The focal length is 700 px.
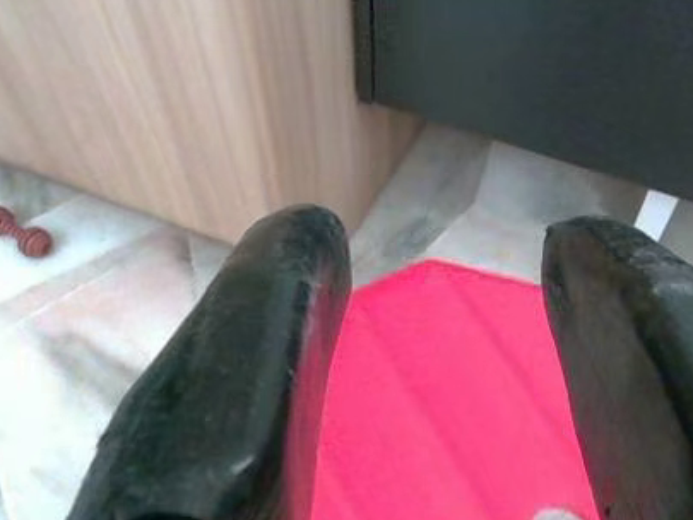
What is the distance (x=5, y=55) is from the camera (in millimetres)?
739

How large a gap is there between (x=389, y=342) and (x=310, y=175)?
1.389ft

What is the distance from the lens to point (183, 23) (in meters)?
0.572

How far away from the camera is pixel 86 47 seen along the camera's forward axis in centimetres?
66.0

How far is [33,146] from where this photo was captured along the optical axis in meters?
0.875

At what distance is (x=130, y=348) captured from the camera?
2.830 ft

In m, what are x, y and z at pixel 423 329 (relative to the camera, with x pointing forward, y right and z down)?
(0.347, 0.039, 0.035)

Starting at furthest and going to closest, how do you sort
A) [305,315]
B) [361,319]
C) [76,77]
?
1. [76,77]
2. [361,319]
3. [305,315]

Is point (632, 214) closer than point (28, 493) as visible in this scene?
No

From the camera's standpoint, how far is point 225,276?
75 millimetres

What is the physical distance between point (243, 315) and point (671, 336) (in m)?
0.040

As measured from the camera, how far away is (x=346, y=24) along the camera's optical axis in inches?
27.37

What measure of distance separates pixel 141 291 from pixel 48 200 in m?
0.219

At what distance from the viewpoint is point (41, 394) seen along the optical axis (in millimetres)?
836

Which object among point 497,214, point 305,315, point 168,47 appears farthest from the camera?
point 497,214

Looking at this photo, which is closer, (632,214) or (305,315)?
(305,315)

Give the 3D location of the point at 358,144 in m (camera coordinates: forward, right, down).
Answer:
(0.833, 0.015, -0.140)

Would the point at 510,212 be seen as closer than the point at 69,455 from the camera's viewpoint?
No

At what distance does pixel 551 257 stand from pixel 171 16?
54.3 cm

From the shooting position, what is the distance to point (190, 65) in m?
0.609

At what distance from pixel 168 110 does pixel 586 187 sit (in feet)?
1.965

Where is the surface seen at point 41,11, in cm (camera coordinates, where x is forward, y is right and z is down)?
(64.9, -27.2, -22.5)

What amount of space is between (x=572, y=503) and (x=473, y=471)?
0.044m
